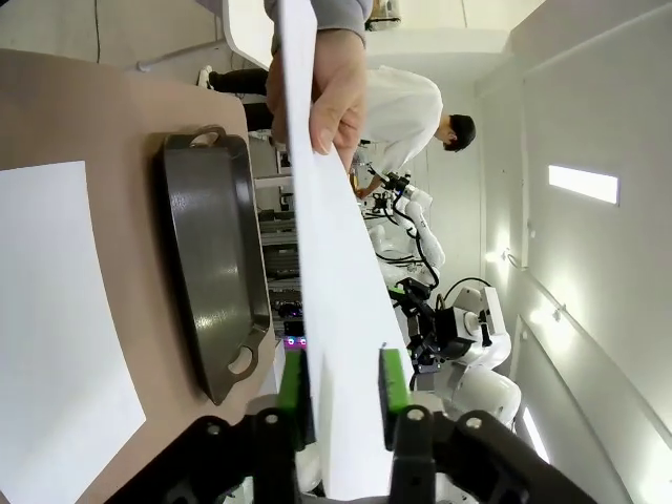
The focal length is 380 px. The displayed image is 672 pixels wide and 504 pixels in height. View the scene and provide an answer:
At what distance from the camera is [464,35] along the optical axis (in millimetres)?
3718

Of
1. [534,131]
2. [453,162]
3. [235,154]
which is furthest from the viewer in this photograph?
[453,162]

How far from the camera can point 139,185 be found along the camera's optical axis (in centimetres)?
40.2

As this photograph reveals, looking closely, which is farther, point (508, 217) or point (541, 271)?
point (508, 217)

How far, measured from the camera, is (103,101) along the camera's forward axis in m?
0.323

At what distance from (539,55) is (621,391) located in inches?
121.72

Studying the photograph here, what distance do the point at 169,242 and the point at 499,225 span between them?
4826mm

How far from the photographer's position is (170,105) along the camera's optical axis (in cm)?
46.2

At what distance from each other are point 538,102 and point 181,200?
3.830 m

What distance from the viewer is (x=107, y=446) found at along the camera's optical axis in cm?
30.8

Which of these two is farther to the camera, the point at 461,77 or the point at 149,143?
the point at 461,77

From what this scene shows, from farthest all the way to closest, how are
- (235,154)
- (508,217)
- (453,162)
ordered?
(453,162), (508,217), (235,154)

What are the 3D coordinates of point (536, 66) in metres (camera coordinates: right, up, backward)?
(1.929, 2.009, -3.046)

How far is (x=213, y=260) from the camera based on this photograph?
592 millimetres

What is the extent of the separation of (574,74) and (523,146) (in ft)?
4.297

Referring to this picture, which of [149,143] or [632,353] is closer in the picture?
[149,143]

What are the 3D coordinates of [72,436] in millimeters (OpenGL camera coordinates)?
(-248, -155, -262)

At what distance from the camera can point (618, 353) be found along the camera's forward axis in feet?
7.222

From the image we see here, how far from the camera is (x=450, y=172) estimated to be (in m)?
4.996

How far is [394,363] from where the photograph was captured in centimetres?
13.9

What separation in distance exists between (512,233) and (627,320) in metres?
2.330

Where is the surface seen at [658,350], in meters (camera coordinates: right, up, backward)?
(1.992, -0.512, -1.741)

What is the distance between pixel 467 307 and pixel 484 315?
0.111 ft
